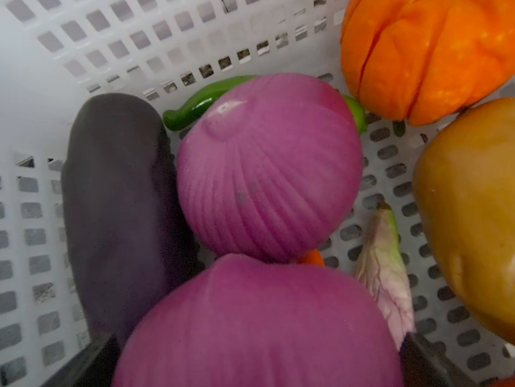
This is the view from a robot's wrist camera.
In OpenGL-style texture coordinates with v = 0 at the bottom of the image, which has the greater v, the purple round vegetable at (x=269, y=155) or the orange-red round vegetable at (x=441, y=17)?

The orange-red round vegetable.

A vertical partition drawn in the image halfway between the purple round vegetable at (x=269, y=155) and the orange-red round vegetable at (x=441, y=17) splits the picture in two. Which part holds the purple round vegetable at (x=269, y=155): left or right?

Left.

Before grasping, the arm should get the orange-red round vegetable at (x=441, y=17) into the image centre. Should the camera yaw left or right?

Right.

